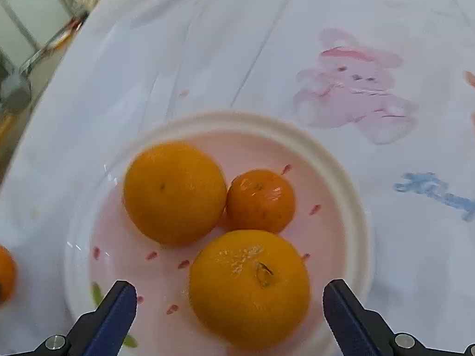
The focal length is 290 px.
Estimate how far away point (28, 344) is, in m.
0.162
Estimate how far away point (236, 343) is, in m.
0.131
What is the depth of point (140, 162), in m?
0.160
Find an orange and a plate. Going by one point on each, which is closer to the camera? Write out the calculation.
Orange: pixel (249, 289), depth ≈ 12.2 cm
Plate: pixel (338, 178), depth ≈ 17.2 cm
Compare the depths: 12.2 < 17.2
Answer: orange
